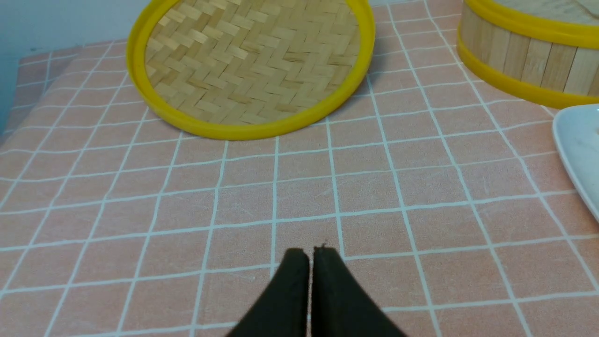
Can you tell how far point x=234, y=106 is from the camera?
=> 0.405 meters.
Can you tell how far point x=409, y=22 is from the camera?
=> 0.518 meters.
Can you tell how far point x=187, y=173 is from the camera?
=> 0.356 meters.
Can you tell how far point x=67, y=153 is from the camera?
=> 0.394 meters.
